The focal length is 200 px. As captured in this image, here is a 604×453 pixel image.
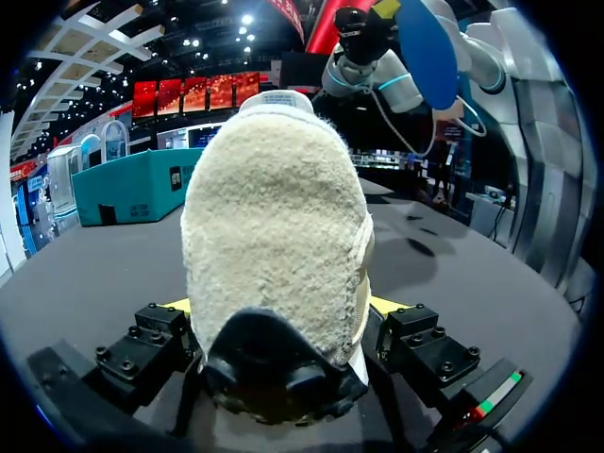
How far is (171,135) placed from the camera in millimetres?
4138

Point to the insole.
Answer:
(429, 47)

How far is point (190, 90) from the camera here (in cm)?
374.4

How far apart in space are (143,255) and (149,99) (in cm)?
614.2

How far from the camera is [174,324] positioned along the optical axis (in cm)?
6.0

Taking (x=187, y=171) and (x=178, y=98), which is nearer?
(x=187, y=171)

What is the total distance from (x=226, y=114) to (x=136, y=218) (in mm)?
5058

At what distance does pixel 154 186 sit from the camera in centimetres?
30.7

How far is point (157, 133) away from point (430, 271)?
5.962 meters

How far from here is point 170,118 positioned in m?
3.920

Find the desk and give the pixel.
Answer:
[472,275]

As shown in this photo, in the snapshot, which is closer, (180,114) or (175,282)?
(175,282)

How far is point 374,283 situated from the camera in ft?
0.551

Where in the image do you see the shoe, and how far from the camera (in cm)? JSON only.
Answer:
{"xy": [275, 226], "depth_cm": 5.3}

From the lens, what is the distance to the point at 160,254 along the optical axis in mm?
212

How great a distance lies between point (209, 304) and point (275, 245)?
26 millimetres

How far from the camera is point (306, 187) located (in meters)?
0.054

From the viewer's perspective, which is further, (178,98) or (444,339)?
(178,98)

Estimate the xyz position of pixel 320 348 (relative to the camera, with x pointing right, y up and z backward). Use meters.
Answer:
(0.007, -0.035, -0.050)

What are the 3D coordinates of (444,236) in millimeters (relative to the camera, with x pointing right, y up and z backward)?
(239, -17, -255)
